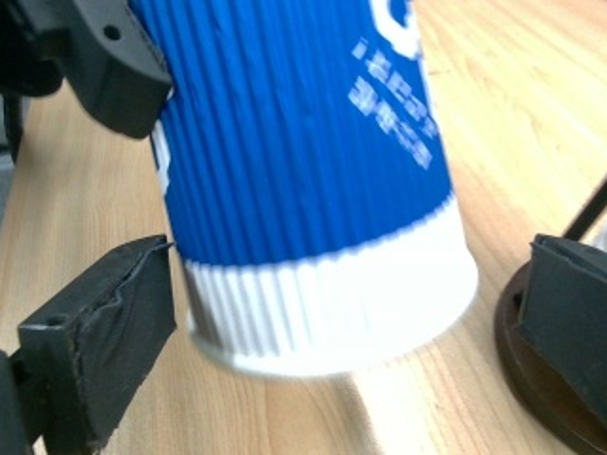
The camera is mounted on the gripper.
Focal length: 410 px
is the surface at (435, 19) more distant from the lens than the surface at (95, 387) yep
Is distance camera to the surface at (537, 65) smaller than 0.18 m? nope
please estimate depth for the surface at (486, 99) 0.324 m
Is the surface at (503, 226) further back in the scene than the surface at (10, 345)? yep
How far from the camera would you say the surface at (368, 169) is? 0.079 m
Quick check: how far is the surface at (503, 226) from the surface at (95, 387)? 0.229 m
